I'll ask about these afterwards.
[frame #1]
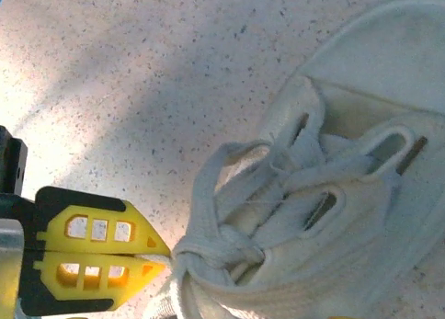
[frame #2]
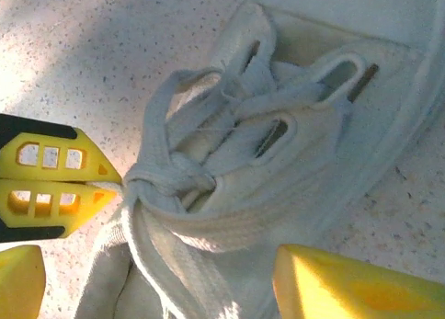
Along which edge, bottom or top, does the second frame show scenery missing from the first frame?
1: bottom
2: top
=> 1: bottom
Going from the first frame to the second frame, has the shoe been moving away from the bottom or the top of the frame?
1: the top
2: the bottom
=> 2: the bottom
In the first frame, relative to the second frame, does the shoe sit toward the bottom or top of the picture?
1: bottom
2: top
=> 1: bottom
